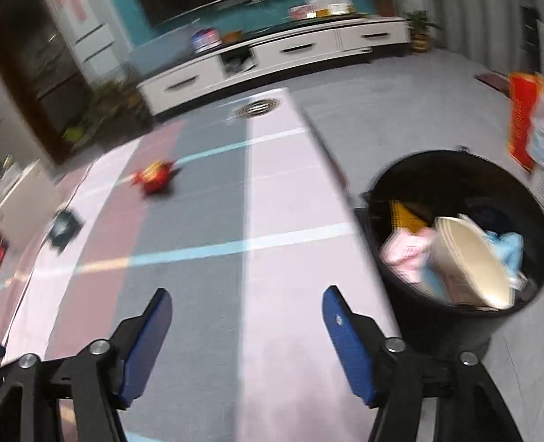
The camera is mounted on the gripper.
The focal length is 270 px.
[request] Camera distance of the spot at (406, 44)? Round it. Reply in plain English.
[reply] 67in.
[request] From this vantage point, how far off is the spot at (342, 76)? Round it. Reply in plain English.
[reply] Depth: 64in.
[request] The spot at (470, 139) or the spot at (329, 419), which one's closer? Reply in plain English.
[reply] The spot at (329, 419), by the look of it.
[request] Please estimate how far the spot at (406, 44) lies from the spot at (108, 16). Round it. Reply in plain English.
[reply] I'd say 94in.
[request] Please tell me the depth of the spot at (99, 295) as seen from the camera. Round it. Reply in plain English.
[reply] Looks like 11in.
